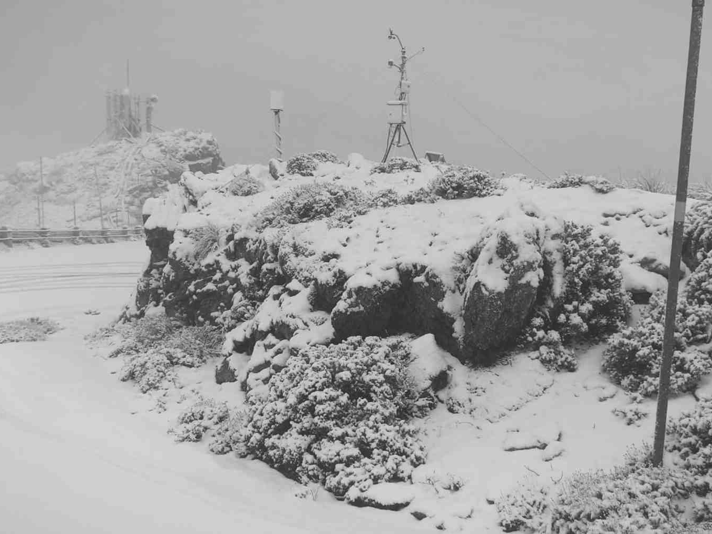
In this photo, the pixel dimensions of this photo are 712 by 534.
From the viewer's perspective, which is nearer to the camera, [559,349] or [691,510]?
[691,510]

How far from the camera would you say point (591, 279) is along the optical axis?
345 inches

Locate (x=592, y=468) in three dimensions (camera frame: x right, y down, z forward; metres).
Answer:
(3.22, 2.75, 6.21)

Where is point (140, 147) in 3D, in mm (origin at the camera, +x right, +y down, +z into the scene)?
(-29243, -16191, 63058)

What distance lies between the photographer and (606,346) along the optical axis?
8.43m

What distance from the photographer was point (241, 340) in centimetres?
1097

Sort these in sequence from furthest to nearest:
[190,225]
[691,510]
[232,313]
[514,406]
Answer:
[190,225]
[232,313]
[514,406]
[691,510]

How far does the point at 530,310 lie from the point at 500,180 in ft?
17.5

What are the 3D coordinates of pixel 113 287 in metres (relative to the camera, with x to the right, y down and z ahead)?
(-12.10, 1.03, 23.16)

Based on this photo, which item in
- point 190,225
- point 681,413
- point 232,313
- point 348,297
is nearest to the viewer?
point 681,413

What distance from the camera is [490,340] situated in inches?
335

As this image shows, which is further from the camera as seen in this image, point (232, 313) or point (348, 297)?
point (232, 313)

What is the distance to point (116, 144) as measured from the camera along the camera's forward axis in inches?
2604

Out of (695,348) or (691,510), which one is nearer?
(691,510)

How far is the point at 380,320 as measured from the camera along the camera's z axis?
9.42m

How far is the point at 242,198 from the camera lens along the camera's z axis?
15.7 metres

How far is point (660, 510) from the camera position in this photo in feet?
16.8

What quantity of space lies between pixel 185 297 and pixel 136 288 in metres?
3.62

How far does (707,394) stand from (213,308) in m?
11.5

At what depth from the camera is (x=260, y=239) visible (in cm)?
1258

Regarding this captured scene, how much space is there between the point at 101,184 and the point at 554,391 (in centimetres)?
5886

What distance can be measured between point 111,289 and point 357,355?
61.9 ft

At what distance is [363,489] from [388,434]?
0.93 m
